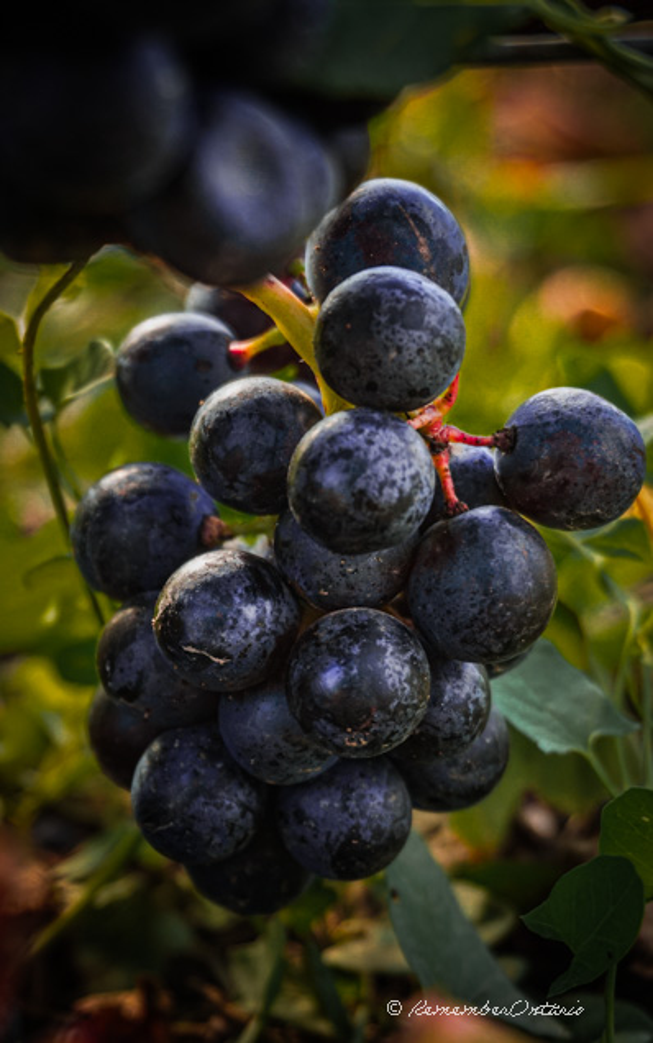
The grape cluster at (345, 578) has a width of 5.2 centimeters.
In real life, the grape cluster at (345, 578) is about 8.0 centimeters long.
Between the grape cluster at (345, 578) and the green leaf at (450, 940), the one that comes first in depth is the grape cluster.
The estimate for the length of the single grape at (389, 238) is 1.7 centimeters.
